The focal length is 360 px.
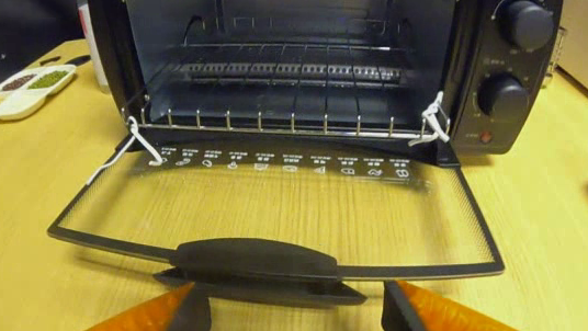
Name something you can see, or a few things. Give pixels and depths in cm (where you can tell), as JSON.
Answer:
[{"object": "door handle", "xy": [257, 261], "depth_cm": 16.3}, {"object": "oven", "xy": [319, 44]}]

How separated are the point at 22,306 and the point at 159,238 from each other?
120 millimetres

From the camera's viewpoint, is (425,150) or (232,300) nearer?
(232,300)

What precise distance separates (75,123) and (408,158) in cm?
35.3

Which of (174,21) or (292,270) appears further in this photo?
(174,21)

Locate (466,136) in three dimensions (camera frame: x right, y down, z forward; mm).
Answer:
(130, -24, 248)

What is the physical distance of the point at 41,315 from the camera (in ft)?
0.552

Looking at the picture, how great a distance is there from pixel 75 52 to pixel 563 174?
0.775 m

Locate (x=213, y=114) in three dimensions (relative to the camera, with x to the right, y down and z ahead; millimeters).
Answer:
(-66, -47, 284)

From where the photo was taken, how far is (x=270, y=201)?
25.5cm

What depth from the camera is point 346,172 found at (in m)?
0.274

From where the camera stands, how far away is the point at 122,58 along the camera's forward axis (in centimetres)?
23.7

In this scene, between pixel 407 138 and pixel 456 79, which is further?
pixel 407 138

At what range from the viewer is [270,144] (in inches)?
10.96

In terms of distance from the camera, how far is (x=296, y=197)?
25.6 cm

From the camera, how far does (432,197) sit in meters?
0.247

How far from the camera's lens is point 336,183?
0.873 feet

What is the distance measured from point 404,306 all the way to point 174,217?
175 millimetres
